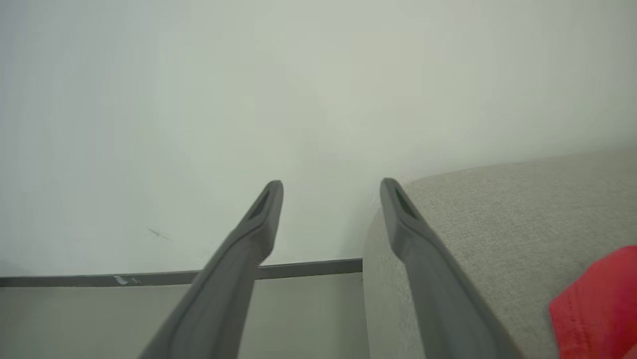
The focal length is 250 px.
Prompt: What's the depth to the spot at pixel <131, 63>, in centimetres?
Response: Depth: 34.4 cm.

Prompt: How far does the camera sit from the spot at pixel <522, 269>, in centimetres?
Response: Maybe 17.0 cm.

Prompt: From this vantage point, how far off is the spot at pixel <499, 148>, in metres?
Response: It's 0.390 m away.

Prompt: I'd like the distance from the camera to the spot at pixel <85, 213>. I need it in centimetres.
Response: Approximately 52.5 cm.

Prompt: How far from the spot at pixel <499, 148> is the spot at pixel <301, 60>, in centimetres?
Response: About 33.7 cm, straight-line.

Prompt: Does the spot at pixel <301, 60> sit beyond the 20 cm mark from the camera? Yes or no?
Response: Yes.

